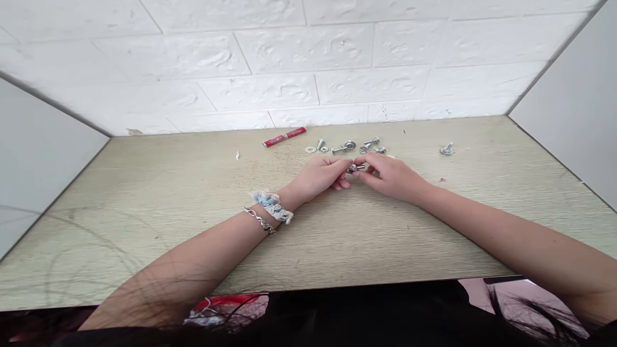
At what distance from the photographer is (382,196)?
32.9 cm

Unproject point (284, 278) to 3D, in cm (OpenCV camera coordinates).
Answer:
(-2.8, 16.7, 26.3)

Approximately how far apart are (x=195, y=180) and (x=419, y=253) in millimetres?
392

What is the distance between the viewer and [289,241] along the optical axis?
30.2 centimetres

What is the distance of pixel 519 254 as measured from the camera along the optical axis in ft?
0.640

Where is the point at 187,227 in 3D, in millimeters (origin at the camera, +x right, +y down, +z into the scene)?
(-174, 105, 352)

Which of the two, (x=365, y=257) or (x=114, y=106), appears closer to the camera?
(x=365, y=257)

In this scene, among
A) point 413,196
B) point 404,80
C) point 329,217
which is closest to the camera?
point 413,196

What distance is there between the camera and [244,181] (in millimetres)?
406

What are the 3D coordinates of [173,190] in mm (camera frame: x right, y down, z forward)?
(-223, 40, 418)

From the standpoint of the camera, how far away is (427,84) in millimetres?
413

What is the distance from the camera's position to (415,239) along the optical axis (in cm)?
27.1

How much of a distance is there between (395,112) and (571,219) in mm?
379

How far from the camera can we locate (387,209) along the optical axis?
0.312m

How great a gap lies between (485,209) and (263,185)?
1.072 ft

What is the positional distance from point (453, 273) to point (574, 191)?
276 mm

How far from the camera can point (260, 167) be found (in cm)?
42.7

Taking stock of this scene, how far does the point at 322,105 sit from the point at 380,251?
0.371 m

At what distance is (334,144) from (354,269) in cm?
29.7

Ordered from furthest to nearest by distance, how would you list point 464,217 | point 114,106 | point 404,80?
point 114,106, point 404,80, point 464,217

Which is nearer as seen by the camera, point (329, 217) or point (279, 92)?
point (329, 217)

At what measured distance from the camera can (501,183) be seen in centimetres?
32.1

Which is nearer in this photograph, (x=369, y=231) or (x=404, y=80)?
(x=369, y=231)
